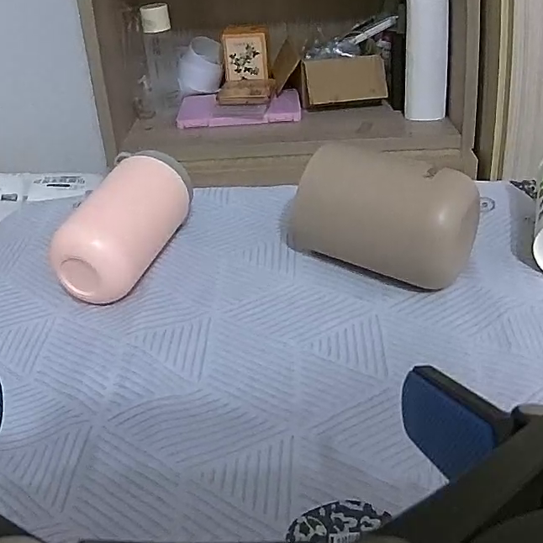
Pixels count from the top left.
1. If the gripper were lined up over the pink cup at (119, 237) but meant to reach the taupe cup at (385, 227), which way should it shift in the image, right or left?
Right.
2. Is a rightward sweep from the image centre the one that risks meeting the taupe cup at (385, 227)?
Yes.
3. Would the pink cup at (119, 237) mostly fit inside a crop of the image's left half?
Yes.
